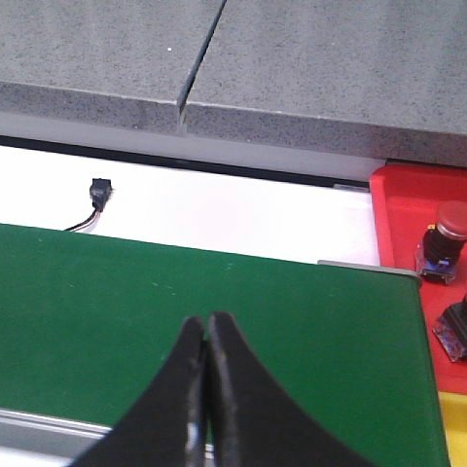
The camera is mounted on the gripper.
Input: State the lateral offset of the green belt at (90, 312) with respect to the gripper tips. In cm, please.
Output: Left: 8.5 centimeters.
Input: The green belt at (90, 312) — how far ahead of the fingertips along the approach axis? In cm, please.
Output: 20.2 centimeters.
Input: Before grasping the yellow tray at (465, 428), should you move the gripper right?
Output: Yes.
